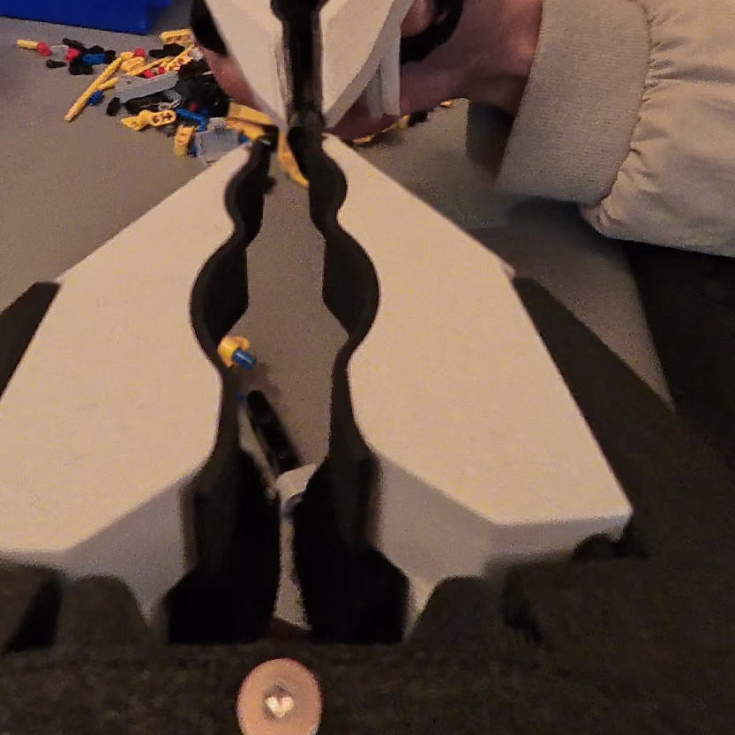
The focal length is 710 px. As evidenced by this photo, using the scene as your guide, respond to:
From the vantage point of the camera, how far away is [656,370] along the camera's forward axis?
1.077 feet

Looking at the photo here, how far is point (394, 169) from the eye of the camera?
40.4 centimetres

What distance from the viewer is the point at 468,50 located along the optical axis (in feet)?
0.937

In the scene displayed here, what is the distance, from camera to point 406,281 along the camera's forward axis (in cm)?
9.6

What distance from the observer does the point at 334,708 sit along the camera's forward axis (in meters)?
0.057

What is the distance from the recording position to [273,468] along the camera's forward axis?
0.853 feet

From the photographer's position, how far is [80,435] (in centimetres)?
7.5
